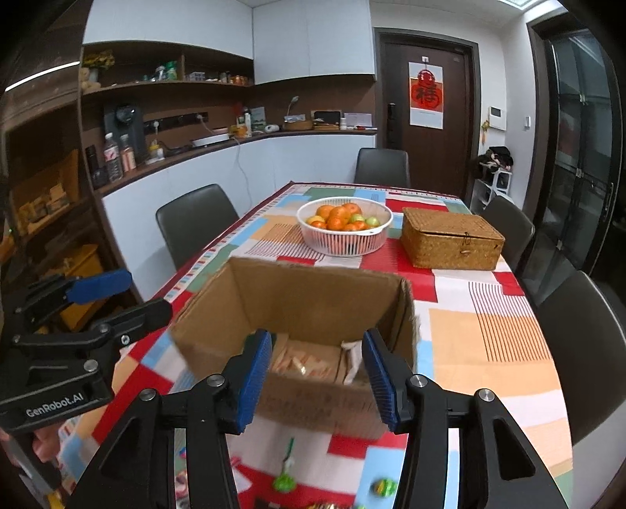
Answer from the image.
Prompt: Give me the depth of the lidded wicker box seen at 452,239. Answer in centimetres.
Response: 47.5

Prompt: Work out how far the open cardboard box seen at 310,296 is from the camera's viewpoint. Answer in centimetres.
Response: 31.1

Prompt: Is pixel 167,108 nearer the camera than the point seen at 285,474, or is it the reverse?
Response: point seen at 285,474

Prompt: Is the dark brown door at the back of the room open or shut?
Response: Shut

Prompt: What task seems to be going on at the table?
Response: Small items on the table seem to be getting packed into a cardboard box.

Prompt: Depth estimate for the counter seen at 234,140, please. Answer in centimetres.
Response: 141.0

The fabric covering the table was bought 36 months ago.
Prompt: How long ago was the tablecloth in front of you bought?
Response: 36 months ago

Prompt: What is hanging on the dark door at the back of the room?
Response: It is a white and red paper calendar or poster.

